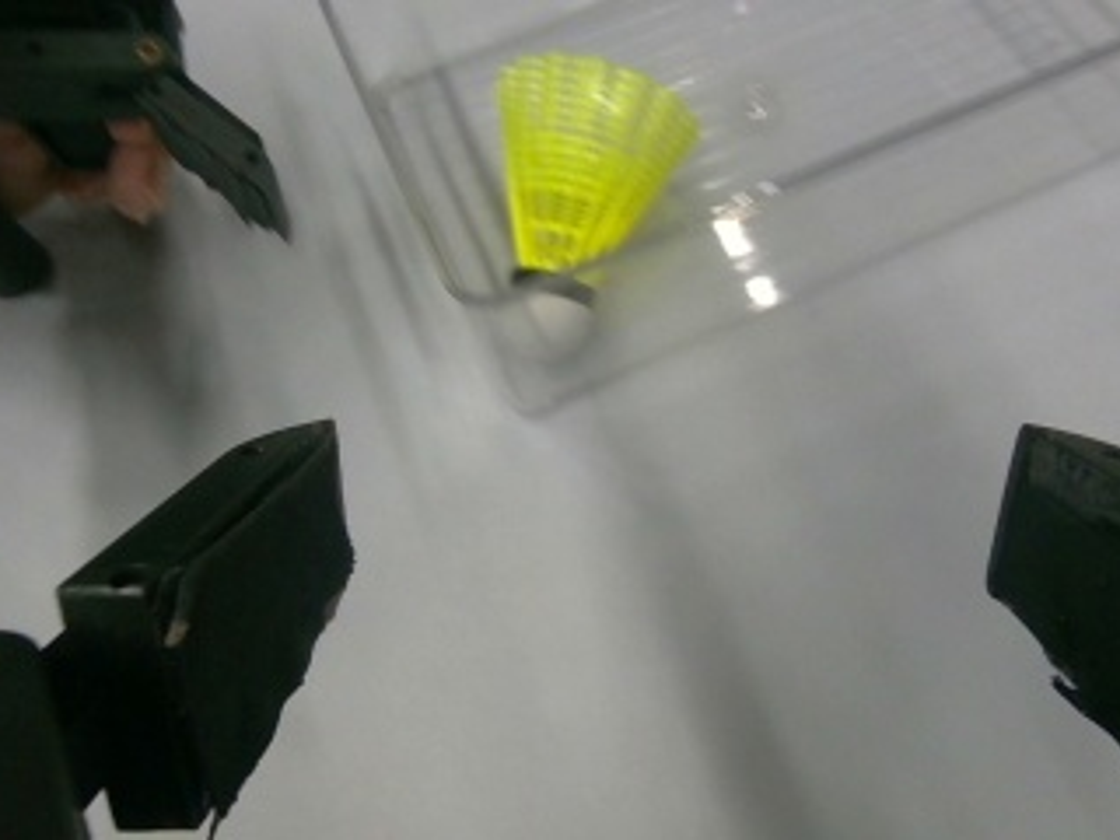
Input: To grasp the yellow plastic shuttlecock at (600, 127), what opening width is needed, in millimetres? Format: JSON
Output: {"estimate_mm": 50}
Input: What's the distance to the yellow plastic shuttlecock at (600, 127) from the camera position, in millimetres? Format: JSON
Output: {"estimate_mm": 223}
